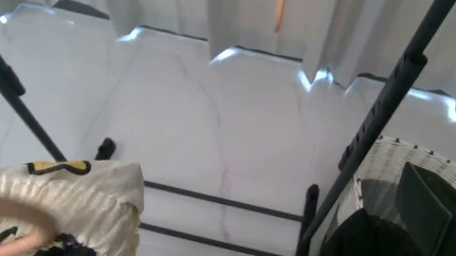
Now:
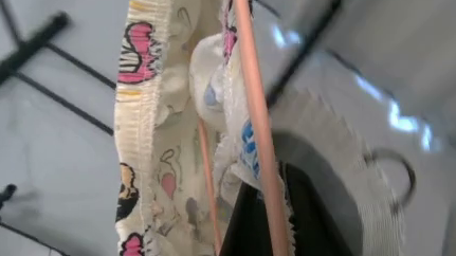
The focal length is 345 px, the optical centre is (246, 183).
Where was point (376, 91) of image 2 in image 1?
[425, 95]
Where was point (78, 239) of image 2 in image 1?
out of view
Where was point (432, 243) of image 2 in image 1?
out of view
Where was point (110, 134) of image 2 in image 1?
[185, 240]
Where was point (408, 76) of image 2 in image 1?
[454, 67]
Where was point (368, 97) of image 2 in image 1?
[417, 103]
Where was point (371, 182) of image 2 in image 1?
out of view
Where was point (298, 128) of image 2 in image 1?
[377, 173]
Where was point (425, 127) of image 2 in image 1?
out of view
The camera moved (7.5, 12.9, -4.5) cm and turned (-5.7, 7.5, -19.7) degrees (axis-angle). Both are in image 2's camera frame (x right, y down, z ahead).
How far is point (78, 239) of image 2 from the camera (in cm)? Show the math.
Match in image 1: out of view, so can't triangulate
Depth by eye ≈ 95.9 cm
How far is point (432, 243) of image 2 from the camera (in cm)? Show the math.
Match in image 1: out of view, so can't triangulate
Depth by eye ≈ 136.1 cm
